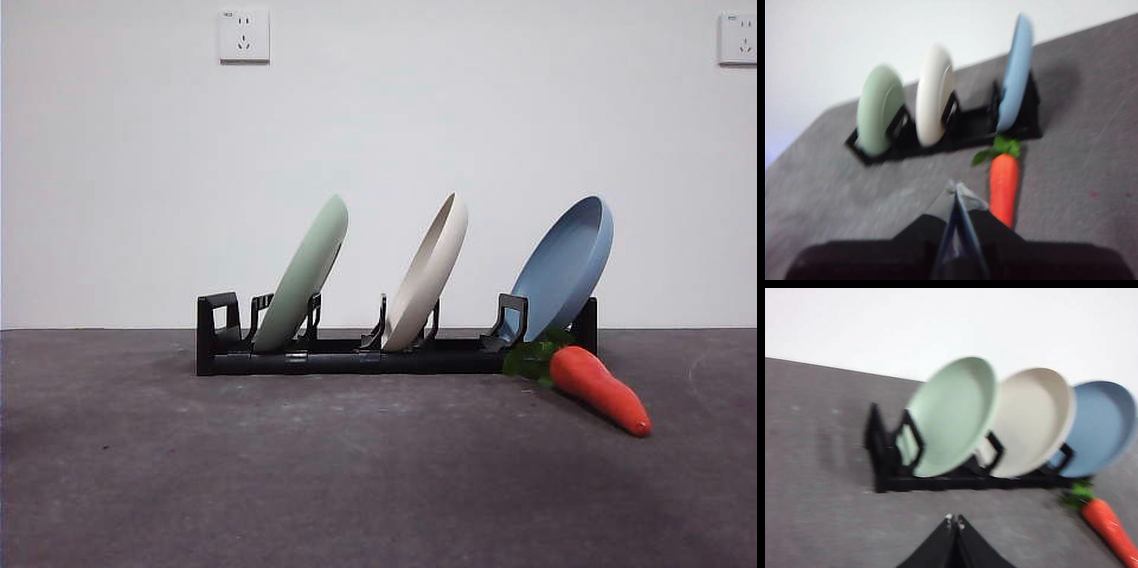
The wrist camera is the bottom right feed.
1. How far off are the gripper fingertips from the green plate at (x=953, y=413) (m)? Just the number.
0.415
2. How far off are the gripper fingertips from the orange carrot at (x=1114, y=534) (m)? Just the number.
0.450
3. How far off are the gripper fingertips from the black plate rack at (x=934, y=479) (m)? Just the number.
0.373
